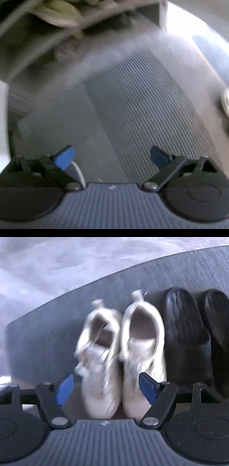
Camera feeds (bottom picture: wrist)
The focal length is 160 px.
> between pixel [181, 378] and pixel [70, 359] which is further from camera
[a] pixel [181, 378]
[b] pixel [70, 359]
[b]
> How far does the camera sit from pixel [193, 367]?
[a] 0.182 meters
[b] 0.812 meters
[c] 0.384 meters
[c]
> I need the actual distance from pixel [193, 372] to pixel [188, 373], not the on-screen one.
0.016 meters
> Pixel [193, 372]: more than 0.92 meters from the lens or not?
[a] No
[b] Yes
[a]
> is pixel [81, 407] closer than 0.8 meters to the camera
[a] Yes
[b] No
[a]
> what depth is pixel [216, 449] at
[a] 0.039 meters
[b] 0.020 meters
[a]
> what's the real distance pixel [81, 407] to pixel [193, 367]
[a] 1.061 meters
[b] 0.359 meters
[c] 1.826 meters
[d] 0.617 meters
[b]
> How far off is pixel [188, 373] from whoever took this picture?
[a] 1.644 meters
[b] 0.387 meters
[c] 0.798 meters
[b]
